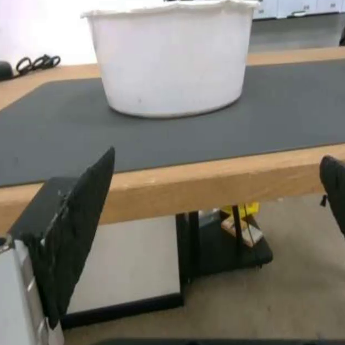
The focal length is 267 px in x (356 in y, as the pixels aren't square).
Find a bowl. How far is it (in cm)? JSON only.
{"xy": [174, 56], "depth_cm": 29.2}
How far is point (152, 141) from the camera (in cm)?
27.8
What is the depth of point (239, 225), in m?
1.257
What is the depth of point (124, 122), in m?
0.325
